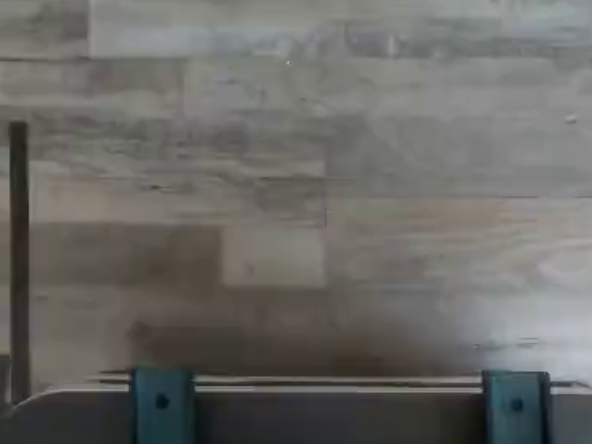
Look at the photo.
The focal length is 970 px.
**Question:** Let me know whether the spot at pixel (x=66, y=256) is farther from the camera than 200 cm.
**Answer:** Nope

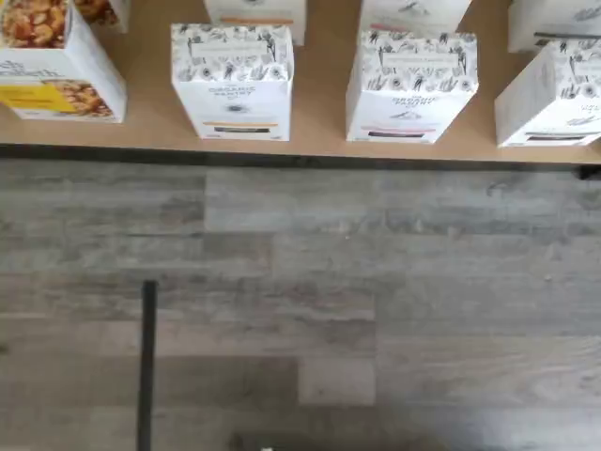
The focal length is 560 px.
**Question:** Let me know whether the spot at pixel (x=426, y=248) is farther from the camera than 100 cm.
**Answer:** Nope

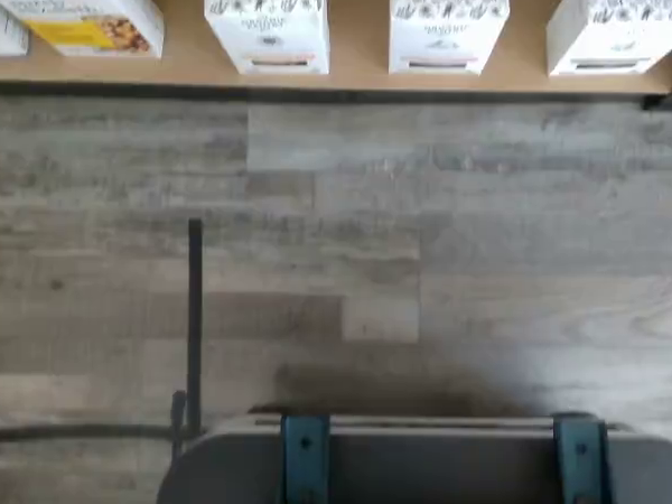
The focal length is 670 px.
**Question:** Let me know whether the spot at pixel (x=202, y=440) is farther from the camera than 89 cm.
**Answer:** Nope

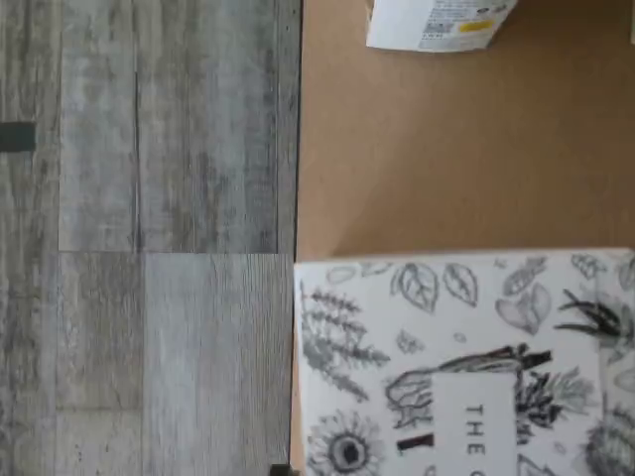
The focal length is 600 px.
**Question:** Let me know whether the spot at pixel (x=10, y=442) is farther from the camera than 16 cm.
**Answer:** Yep

